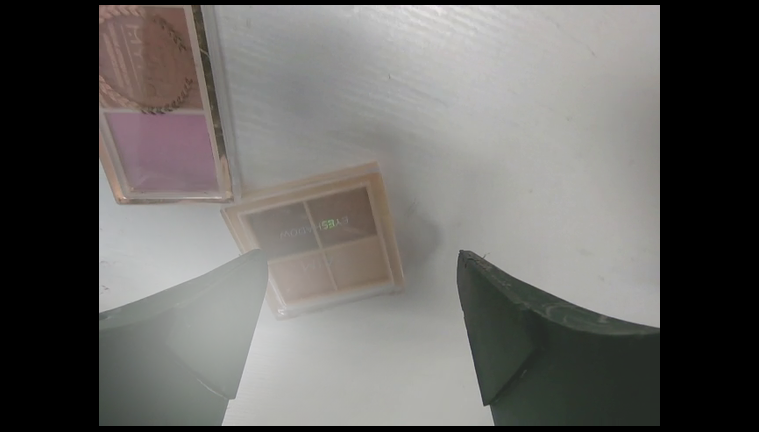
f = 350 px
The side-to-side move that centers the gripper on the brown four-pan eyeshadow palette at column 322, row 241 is 0.02 metres to the left.
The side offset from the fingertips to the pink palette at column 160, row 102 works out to 0.07 metres to the left.
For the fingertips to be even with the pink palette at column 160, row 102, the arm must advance 0.03 metres.
